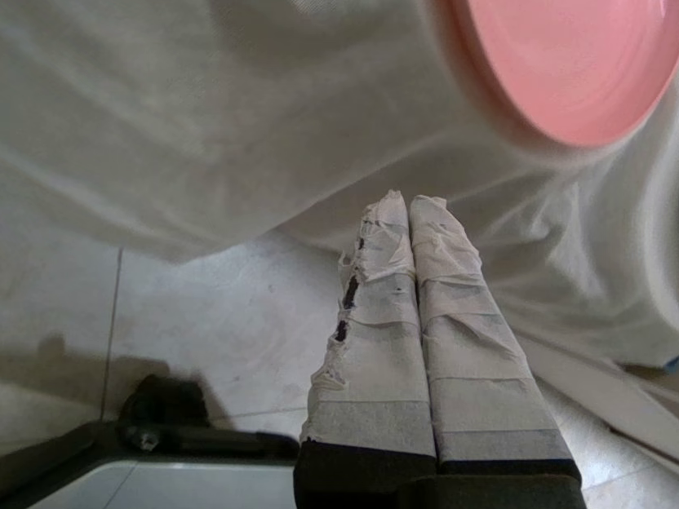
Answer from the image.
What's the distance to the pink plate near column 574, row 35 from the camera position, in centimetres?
About 26.4 cm from the camera.

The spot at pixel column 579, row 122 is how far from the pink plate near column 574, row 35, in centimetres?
Just about 4.5 cm.

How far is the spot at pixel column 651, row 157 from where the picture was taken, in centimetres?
33.5 cm, roughly.

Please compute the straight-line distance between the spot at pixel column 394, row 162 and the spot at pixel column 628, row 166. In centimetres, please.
roughly 16.6 cm

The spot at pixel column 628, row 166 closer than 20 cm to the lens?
no

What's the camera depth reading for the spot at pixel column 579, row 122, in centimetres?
Around 26.5 cm.

